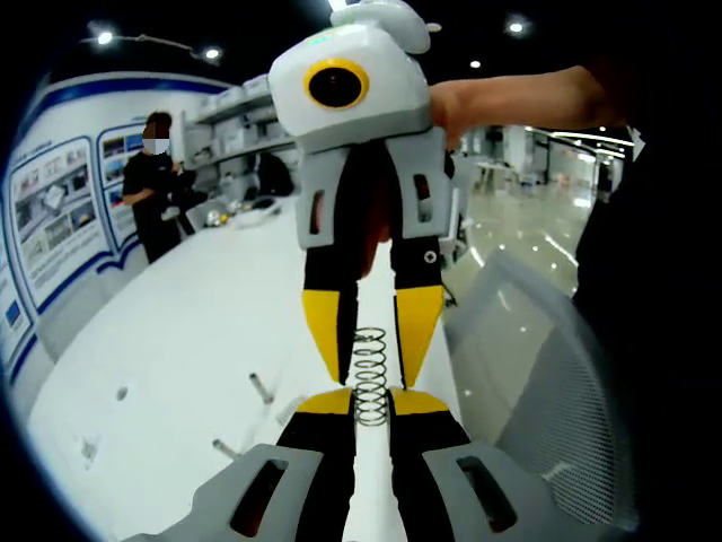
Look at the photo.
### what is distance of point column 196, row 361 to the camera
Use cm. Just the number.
34.1

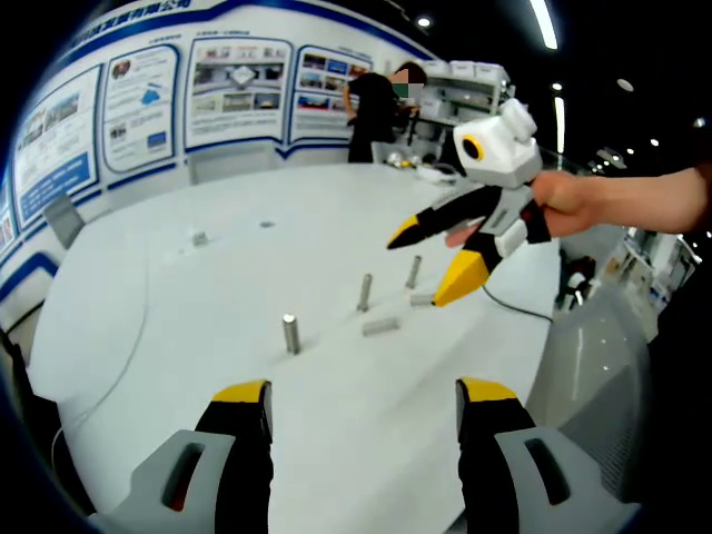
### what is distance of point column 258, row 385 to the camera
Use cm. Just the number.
9.1

